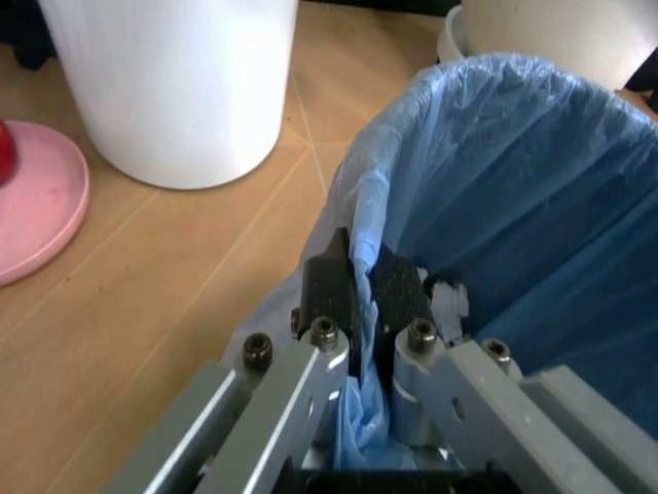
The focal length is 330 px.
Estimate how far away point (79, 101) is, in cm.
47.8
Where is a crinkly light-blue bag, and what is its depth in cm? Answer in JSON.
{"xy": [508, 174], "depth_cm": 20.6}
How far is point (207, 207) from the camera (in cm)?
53.2
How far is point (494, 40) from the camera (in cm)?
68.7
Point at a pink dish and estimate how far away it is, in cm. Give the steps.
Position in the image: (44, 200)
Endpoints: (44, 127), (44, 263)
Size in the image = 263 - 127 = 136 px
Physical size ≈ 17.5 cm
Distance from the camera = focal length × physical size / size in the image = 330 × 17.5 / 136 = 42.5 cm
